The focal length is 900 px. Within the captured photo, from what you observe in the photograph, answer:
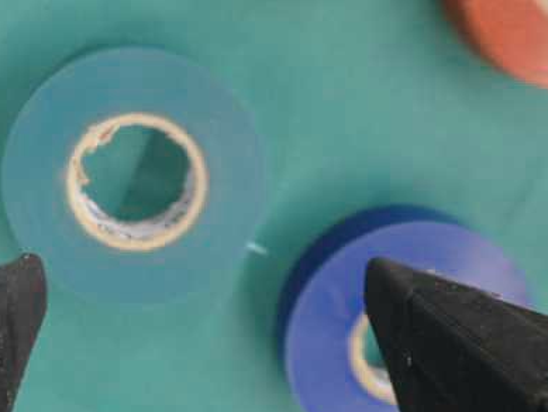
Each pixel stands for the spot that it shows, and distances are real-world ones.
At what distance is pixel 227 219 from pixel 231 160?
16mm

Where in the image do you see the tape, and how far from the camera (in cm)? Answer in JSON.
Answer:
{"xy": [133, 175], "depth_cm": 25.6}

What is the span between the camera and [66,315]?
0.860 feet

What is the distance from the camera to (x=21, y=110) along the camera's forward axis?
229 mm

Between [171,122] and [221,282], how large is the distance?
0.057m

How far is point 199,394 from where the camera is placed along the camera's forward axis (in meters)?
0.277

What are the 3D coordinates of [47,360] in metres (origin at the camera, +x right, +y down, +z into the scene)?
(-0.068, 0.046, 0.264)

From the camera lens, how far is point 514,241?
0.287m

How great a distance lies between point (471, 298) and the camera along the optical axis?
123 millimetres

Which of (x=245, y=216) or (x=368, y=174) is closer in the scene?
(x=245, y=216)

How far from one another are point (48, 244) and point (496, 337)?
0.524 feet

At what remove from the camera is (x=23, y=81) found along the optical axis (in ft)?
0.800

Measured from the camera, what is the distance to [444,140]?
10.79 inches

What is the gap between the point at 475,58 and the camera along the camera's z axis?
0.270m

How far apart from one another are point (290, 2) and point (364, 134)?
0.044 metres

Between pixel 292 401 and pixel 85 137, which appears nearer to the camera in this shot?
pixel 85 137

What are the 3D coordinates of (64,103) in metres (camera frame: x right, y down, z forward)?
(-0.055, -0.027, 0.232)

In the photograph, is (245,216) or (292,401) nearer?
(245,216)
